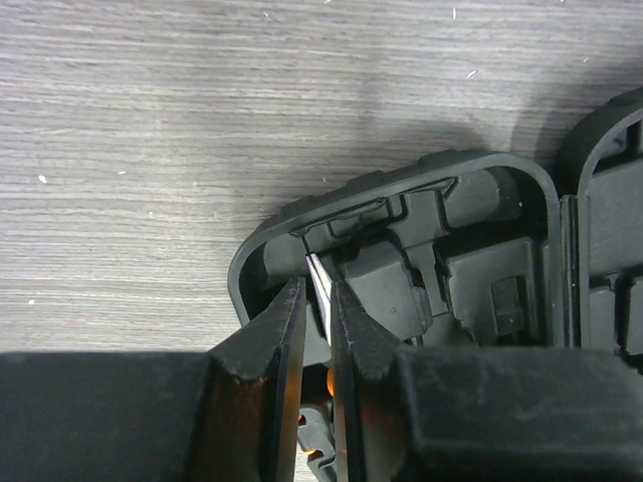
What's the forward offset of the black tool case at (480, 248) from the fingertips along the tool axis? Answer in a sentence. The black tool case lies ahead of the gripper tips, along the gripper axis, by 28 millimeters.
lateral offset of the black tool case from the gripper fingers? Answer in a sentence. The arm's lateral step to align the jaws with the black tool case is 73 millimeters right.
